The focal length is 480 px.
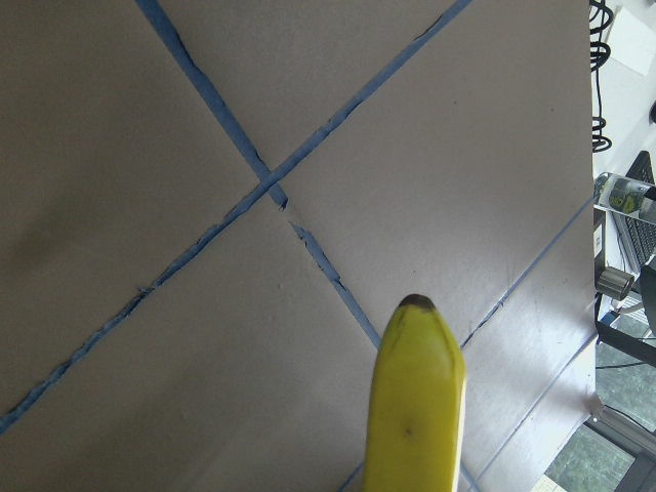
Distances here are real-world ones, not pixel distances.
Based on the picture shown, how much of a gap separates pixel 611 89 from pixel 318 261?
2.304 feet

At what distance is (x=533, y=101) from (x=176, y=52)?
38.5 cm

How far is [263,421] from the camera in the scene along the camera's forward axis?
17.09 inches

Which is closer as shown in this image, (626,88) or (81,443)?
(81,443)

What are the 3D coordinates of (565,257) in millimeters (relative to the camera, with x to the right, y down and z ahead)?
(359, 14, 722)

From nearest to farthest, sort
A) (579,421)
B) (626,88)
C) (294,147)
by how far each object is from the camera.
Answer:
1. (294,147)
2. (626,88)
3. (579,421)

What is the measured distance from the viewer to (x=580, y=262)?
0.772 metres

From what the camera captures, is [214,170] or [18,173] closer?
[18,173]

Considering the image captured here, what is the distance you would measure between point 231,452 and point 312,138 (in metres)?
0.281

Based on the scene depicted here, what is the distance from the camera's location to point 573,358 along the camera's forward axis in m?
0.951

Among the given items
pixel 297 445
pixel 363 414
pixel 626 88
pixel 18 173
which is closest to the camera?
pixel 18 173

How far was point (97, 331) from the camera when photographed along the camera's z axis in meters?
0.298

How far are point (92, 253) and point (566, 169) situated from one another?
0.562 metres

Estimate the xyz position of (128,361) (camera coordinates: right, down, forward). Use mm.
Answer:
(-134, 76, 321)

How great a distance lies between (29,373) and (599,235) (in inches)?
35.49

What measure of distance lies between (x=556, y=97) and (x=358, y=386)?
15.09 inches

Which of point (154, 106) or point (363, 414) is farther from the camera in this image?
point (363, 414)

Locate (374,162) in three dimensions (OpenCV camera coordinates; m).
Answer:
(0.038, -0.071, 0.391)

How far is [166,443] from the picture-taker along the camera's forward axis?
371 millimetres

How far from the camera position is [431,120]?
1.357ft

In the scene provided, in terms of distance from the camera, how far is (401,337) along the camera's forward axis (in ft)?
0.500

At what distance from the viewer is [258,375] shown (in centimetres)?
40.5

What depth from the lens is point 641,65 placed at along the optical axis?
84.4 centimetres
